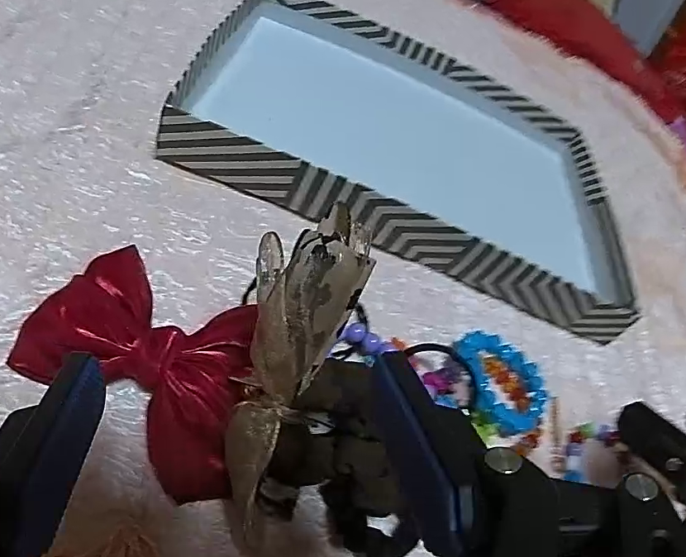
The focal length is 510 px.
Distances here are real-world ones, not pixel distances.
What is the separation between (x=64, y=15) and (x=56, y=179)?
18.8cm

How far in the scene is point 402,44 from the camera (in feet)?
1.358

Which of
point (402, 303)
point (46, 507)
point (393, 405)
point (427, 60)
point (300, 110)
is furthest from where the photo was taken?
point (427, 60)

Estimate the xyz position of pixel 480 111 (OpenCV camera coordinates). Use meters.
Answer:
(0.134, -0.151, 0.450)

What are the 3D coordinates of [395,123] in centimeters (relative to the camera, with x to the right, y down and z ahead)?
(4.3, -11.8, 37.9)

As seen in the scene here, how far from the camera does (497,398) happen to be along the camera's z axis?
268 mm

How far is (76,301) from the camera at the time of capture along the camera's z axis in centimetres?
17.9

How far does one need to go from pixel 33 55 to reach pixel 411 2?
0.486 meters

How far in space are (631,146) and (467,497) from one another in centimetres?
70.0

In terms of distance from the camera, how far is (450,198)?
0.351 m

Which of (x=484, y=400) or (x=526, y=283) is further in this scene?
(x=526, y=283)

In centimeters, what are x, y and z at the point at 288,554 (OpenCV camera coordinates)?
(-1.6, 10.9, 17.8)

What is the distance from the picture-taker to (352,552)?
18.8 cm

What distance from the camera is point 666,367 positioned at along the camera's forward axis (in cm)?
35.9

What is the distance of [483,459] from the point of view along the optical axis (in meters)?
0.081

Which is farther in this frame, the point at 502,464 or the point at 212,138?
the point at 212,138

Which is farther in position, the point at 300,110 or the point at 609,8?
the point at 609,8

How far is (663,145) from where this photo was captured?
660 mm

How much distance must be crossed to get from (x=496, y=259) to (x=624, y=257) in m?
0.140

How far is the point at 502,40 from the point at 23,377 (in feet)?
2.296

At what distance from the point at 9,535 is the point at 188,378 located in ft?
0.430

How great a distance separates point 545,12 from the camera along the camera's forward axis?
78.8 cm

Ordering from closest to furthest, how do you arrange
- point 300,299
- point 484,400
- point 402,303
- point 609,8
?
point 300,299 → point 484,400 → point 402,303 → point 609,8
